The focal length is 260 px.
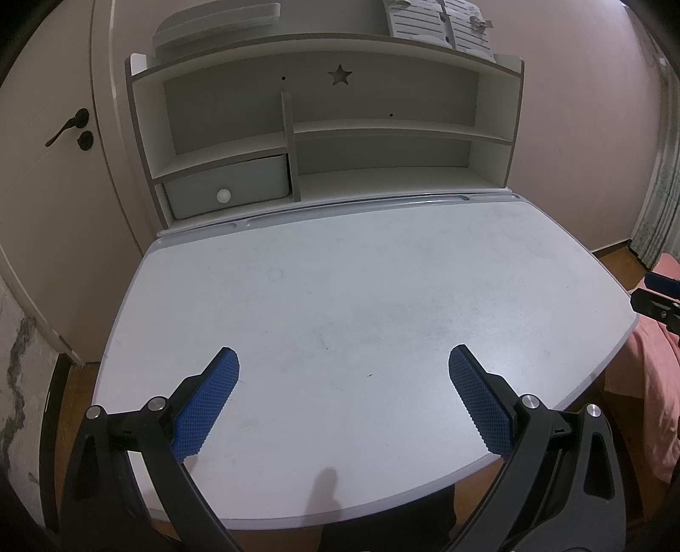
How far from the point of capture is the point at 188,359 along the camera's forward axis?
21.2 centimetres

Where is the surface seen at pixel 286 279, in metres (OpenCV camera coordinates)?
(-0.063, 0.004, 0.295)

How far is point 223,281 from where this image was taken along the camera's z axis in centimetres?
29.4

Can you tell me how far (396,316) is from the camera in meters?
0.253

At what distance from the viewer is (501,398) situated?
0.225ft

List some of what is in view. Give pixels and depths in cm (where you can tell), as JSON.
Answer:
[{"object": "door", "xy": [47, 140]}, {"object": "pale grey desk", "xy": [340, 276], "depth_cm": 29.8}, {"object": "small drawer", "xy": [225, 183], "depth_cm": 39.8}]

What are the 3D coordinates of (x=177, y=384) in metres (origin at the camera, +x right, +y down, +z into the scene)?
(-0.151, 0.100, 0.191)

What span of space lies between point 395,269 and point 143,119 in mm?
467

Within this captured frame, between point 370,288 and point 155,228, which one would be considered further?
point 155,228

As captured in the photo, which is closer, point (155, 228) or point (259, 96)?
point (259, 96)

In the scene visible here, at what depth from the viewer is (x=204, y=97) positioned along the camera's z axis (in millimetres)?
380

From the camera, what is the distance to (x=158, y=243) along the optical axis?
366 millimetres

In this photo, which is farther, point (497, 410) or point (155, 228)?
point (155, 228)

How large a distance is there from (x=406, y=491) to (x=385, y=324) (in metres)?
0.154

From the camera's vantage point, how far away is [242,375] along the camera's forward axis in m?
0.205

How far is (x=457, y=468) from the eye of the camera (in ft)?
0.457

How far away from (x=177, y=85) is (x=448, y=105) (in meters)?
0.612

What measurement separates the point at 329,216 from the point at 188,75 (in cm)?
42.2
